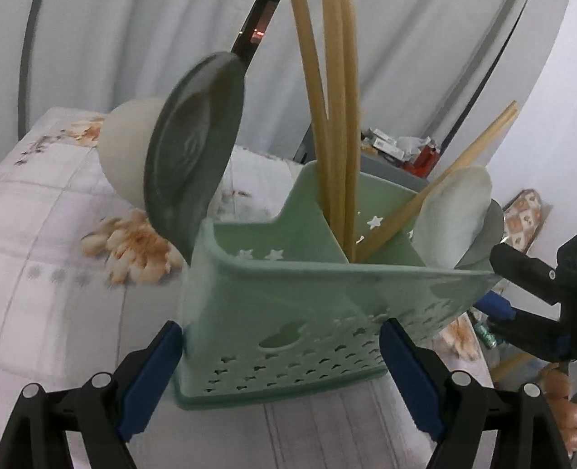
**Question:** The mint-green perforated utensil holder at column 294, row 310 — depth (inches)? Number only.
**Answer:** 3.3

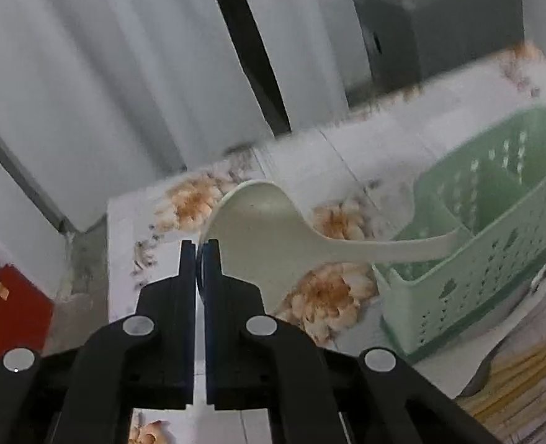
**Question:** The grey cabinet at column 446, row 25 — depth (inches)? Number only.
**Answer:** 37.4

